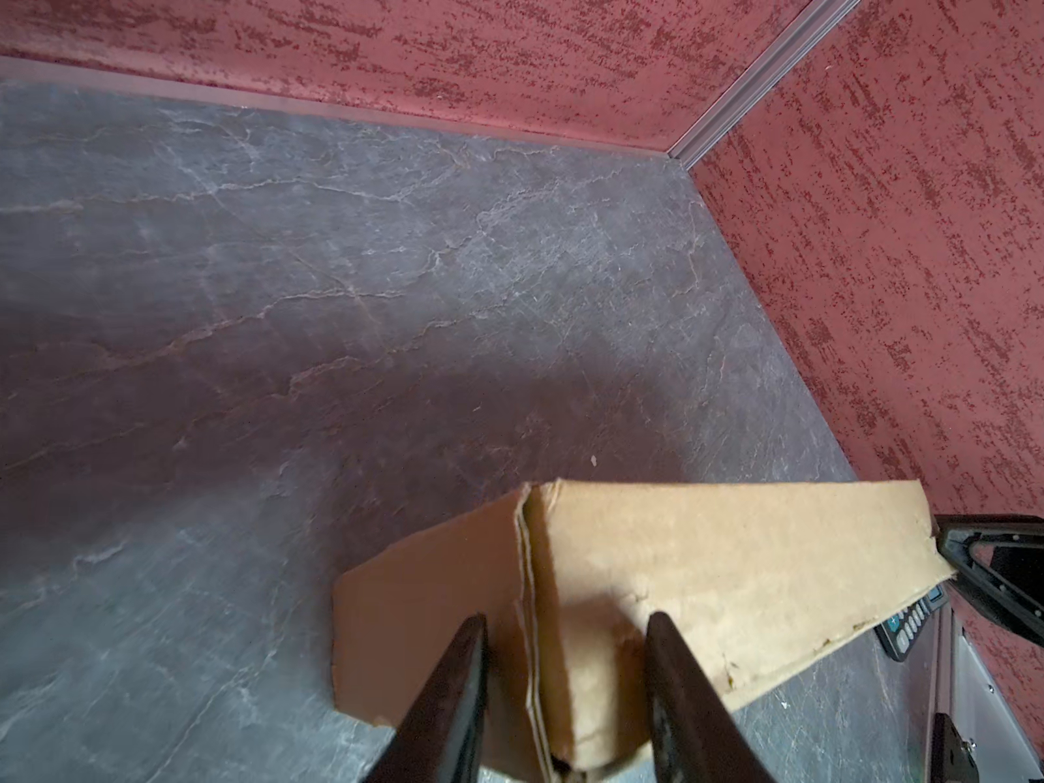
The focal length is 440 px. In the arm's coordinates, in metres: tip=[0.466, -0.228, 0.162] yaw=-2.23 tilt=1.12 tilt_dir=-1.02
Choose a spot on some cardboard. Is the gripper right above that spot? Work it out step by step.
Cardboard: pixel (774, 569)
Going straight down, the gripper lands at: (562, 643)
Gap right in the image ≈ 0.077 m
Gap up in the image ≈ 0.021 m
Image right, in the arm's axes = (cos(yaw), sin(yaw)) = (cos(-2.23), sin(-2.23)) = (-0.612, -0.790)
Image up, in the arm's axes = (-sin(yaw), cos(yaw)) = (0.790, -0.612)
Move = gap right · image right + gap up · image up = 0.077 · (-0.612, -0.790) + 0.021 · (0.790, -0.612) = (-0.031, -0.074) m
Goal = tip + move = (0.466, -0.228) + (-0.031, -0.074) = (0.435, -0.302) m
Length of the move = √((-0.031)² + (-0.074)²) = 0.080 m
Lined up (within 0.02 m)? 0.080 ≥ 0.02, so no
